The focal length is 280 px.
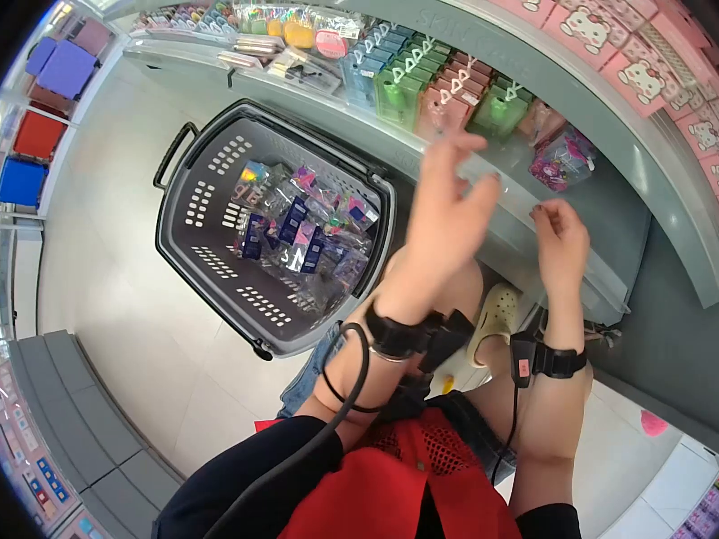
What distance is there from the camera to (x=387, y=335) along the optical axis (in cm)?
23.7

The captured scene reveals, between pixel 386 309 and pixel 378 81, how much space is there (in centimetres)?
30.2

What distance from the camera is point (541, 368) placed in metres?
0.265

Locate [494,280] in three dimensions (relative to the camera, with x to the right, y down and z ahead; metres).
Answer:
(0.412, 0.032, 0.775)

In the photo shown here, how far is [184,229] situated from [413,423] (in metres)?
0.615

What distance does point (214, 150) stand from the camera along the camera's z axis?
0.526 metres

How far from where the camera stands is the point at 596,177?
0.369 m

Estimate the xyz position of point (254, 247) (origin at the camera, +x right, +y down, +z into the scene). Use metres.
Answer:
(-0.264, -0.054, 0.655)

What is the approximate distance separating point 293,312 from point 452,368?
0.525 meters

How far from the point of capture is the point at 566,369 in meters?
0.233

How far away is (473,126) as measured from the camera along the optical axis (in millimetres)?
404

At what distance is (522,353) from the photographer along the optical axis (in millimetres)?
276

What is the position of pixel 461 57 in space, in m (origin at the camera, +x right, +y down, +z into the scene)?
(0.141, -0.311, 0.294)

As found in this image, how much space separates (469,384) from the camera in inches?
31.32

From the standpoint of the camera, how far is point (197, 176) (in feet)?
1.755
